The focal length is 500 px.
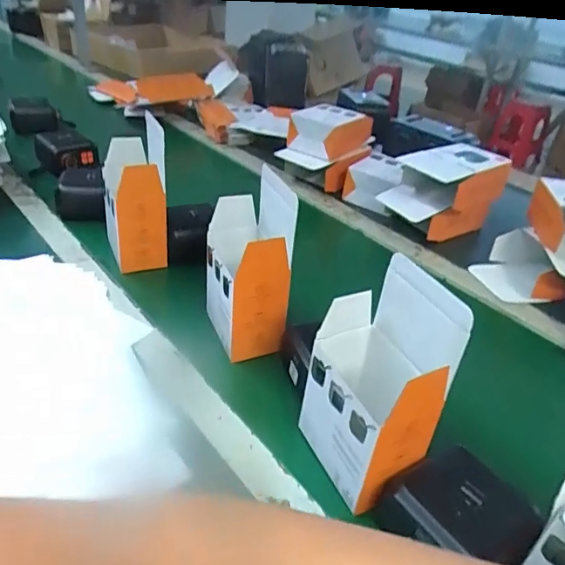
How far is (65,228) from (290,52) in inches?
24.43

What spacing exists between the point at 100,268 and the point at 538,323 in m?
0.571

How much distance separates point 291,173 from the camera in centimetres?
97.5

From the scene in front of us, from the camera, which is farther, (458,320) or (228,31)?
(228,31)

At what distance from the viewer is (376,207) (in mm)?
860

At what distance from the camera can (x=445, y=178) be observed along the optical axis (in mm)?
720

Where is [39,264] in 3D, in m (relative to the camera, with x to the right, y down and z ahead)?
(-0.314, -0.023, 0.650)

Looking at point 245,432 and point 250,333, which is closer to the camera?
point 245,432

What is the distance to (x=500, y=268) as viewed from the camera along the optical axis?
765 millimetres

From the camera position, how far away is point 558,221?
655 millimetres

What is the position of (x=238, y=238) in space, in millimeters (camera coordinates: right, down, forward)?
(-52, -52, 588)

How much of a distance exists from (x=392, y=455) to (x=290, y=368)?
16.5 centimetres

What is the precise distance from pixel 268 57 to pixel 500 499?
1025 mm

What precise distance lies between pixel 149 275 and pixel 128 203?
12.2 centimetres

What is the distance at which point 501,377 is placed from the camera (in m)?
0.870

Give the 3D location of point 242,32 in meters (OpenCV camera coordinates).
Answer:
(-0.194, -1.222, 2.460)

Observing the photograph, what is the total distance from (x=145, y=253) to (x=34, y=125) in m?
0.583

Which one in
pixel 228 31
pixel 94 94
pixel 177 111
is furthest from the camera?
pixel 228 31

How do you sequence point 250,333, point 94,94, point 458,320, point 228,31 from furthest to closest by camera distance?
1. point 228,31
2. point 94,94
3. point 250,333
4. point 458,320

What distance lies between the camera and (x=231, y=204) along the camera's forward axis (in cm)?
55.0

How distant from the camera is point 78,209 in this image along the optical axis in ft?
2.688

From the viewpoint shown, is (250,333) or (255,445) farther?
(250,333)

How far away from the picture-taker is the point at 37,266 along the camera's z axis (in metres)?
0.650
